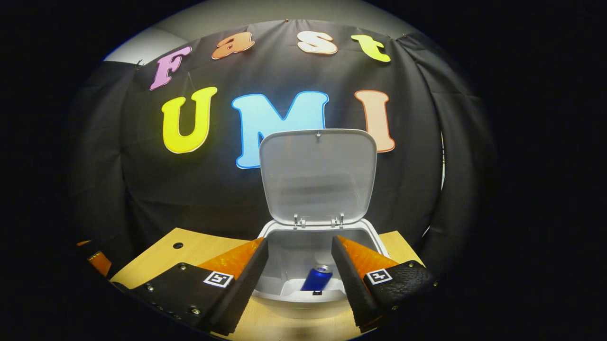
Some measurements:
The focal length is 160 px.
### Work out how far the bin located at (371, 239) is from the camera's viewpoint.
8.5 inches.

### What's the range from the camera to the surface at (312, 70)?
17.5 inches.

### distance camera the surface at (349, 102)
18.7 inches.

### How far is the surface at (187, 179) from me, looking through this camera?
19.1 inches.

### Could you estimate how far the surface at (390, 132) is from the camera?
19.9 inches.

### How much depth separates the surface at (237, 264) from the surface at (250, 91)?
14.0 inches.

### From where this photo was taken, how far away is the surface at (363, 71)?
17.5 inches.

